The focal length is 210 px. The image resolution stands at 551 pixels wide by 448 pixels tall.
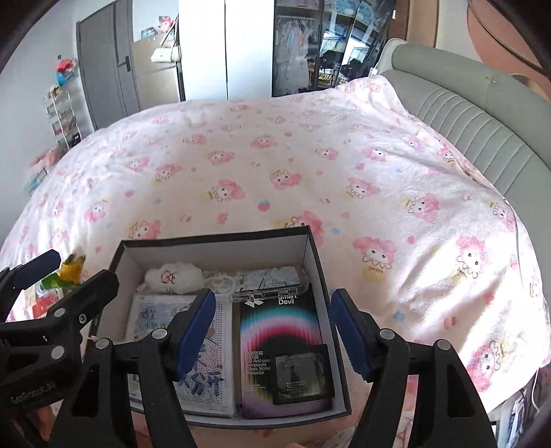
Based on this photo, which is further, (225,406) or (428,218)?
(428,218)

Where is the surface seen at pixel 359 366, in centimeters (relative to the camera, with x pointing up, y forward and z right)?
(-5.2, 6.7, 3.4)

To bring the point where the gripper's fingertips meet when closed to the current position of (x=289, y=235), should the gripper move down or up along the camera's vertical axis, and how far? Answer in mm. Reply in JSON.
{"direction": "up", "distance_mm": 36}

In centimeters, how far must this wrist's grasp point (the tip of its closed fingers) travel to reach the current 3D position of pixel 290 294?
16.1

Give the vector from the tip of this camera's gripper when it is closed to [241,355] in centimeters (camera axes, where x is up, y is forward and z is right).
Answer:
(-11.0, 10.0, -3.9)

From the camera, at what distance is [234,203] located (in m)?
0.453

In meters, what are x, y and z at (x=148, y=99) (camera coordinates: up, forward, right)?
(1.315, 1.478, -1.200)

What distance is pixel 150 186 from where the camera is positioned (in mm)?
488

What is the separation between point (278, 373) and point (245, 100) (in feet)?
3.591

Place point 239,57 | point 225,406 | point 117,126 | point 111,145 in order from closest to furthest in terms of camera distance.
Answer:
point 225,406, point 111,145, point 117,126, point 239,57

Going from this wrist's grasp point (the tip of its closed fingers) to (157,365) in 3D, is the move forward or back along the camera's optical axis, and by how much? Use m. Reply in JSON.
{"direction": "back", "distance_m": 0.075}

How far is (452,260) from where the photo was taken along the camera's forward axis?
10.64 inches

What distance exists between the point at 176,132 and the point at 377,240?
0.780 m

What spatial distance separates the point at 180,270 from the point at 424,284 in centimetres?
39.4

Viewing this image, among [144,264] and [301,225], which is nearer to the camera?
[144,264]

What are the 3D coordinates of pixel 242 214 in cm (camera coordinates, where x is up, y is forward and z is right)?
(4.3, 43.3, -6.3)

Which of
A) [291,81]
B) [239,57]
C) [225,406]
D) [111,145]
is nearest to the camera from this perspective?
[225,406]

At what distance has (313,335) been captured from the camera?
0.808ft

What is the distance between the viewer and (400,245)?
344 millimetres

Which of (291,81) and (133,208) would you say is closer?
(133,208)

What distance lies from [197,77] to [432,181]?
186.7 centimetres

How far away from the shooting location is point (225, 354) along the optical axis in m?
0.229

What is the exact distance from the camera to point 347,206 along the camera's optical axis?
44.1cm

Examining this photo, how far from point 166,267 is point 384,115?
95.5 centimetres

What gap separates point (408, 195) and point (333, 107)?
68.1cm

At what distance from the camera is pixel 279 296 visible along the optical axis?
0.280 metres

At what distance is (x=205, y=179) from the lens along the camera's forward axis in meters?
0.506
